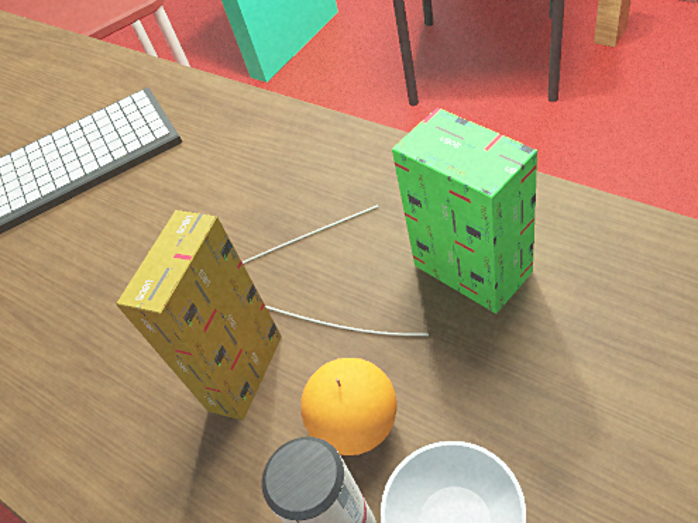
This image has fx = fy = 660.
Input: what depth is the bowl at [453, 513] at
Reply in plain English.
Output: Along the camera's viewing axis, the bowl at [453, 513] is 19.6 inches out.
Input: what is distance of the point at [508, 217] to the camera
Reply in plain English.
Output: The camera sees the point at [508, 217] at a depth of 20.5 inches.
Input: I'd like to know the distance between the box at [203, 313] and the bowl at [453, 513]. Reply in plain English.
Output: The direct distance between the box at [203, 313] and the bowl at [453, 513] works out to 9.6 inches.
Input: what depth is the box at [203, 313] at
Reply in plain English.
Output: Seen from the camera, the box at [203, 313] lies at a depth of 19.8 inches.
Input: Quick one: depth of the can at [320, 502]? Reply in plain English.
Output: The depth of the can at [320, 502] is 15.5 inches.
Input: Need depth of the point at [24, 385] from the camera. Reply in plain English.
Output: In camera coordinates, the point at [24, 385] has a depth of 26.1 inches.
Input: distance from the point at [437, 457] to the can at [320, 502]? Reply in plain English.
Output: The vector from the point at [437, 457] to the can at [320, 502] has a length of 5.7 inches.
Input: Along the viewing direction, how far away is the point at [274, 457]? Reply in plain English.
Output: In this image, the depth of the point at [274, 457] is roughly 16.4 inches.
